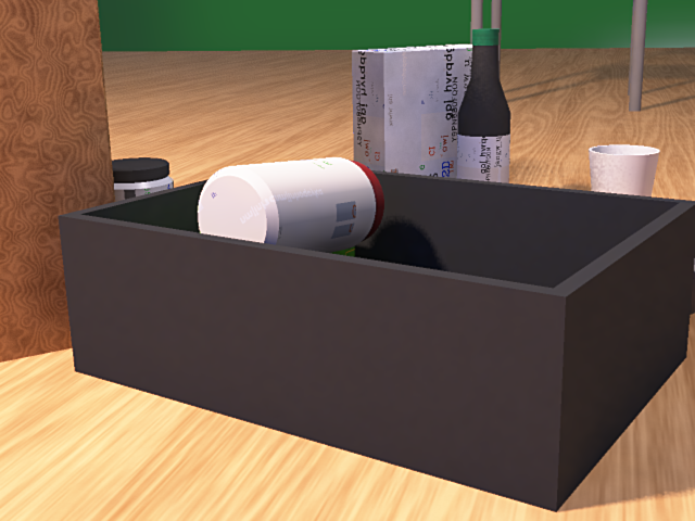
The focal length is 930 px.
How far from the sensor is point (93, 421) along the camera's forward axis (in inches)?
24.12

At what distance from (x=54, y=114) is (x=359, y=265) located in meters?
0.307

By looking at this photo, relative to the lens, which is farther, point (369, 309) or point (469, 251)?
point (469, 251)

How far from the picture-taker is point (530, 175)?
143.5 cm

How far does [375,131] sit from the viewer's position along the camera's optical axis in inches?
41.47

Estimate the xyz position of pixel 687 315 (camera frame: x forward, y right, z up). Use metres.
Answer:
(0.685, 0.251, -0.040)

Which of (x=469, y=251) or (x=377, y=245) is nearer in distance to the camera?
(x=469, y=251)

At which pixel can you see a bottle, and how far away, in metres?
[484,116], 1.031 metres

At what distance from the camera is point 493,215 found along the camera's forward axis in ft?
2.461

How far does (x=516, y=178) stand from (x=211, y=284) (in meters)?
0.896

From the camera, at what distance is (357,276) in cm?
52.9

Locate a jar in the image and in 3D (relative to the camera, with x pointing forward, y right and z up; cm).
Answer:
(294, 203), at (64.9, -3.7, 4.0)

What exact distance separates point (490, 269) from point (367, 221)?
11.4 centimetres

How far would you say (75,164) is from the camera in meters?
0.715

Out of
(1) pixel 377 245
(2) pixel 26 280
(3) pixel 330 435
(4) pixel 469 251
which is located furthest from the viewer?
(1) pixel 377 245

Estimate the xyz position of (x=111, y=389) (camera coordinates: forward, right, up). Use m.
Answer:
(0.664, -0.169, -0.092)

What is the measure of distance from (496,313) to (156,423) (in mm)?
250

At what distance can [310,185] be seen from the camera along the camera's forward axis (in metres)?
0.671

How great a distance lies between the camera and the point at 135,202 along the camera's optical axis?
71.2 cm
